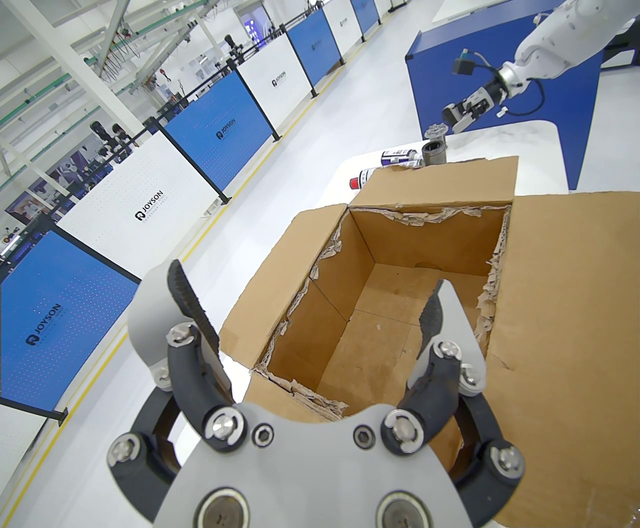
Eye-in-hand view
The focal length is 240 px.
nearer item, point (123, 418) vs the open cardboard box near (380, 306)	open cardboard box near (380, 306)
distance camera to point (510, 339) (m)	0.19
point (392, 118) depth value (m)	2.47
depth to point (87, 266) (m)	2.12
